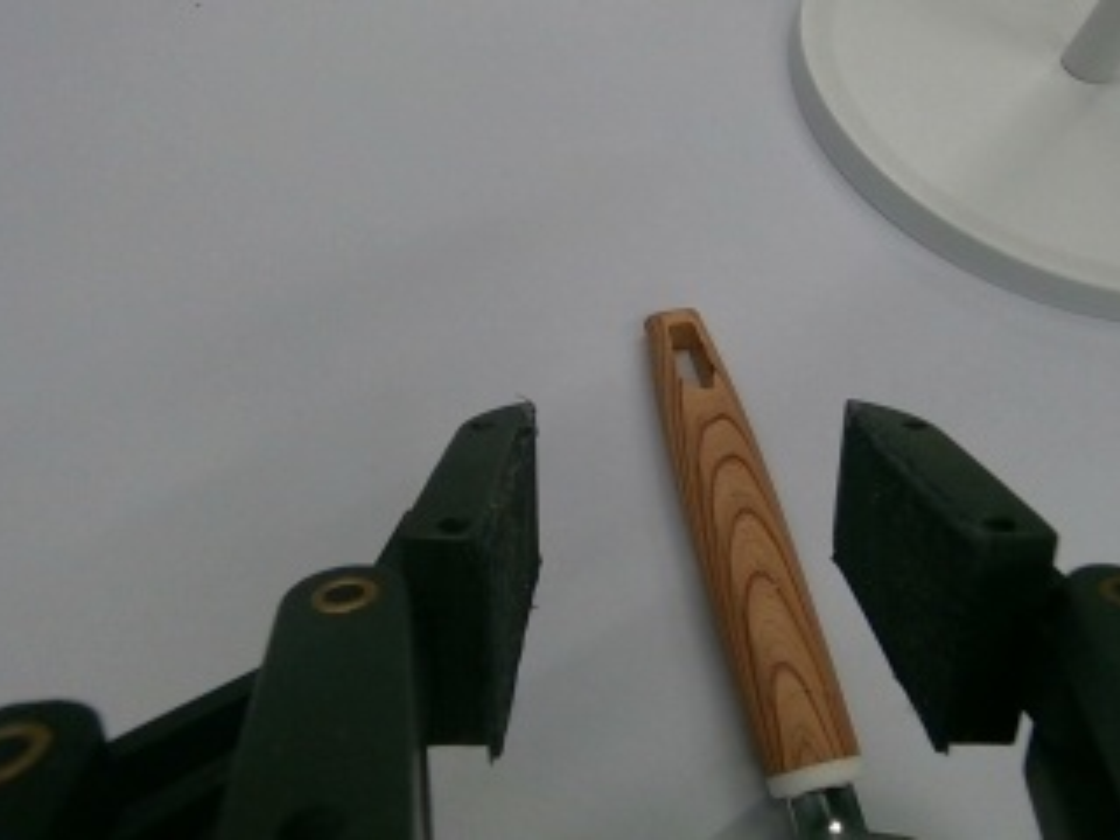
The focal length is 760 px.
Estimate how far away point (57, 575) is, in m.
0.172
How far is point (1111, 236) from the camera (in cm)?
23.6
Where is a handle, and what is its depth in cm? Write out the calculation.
Location: (736, 519)
Edge pixels: (667, 314), (820, 787)
Apparent span = sqrt((820 - 667)^2 + (787 - 314)^2) = 497 px
Real span ≈ 11.5 cm
Distance from the camera = focal length * real span / apparent span = 760 * 11.5 / 497 = 17.6 cm
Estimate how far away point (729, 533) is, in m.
0.167
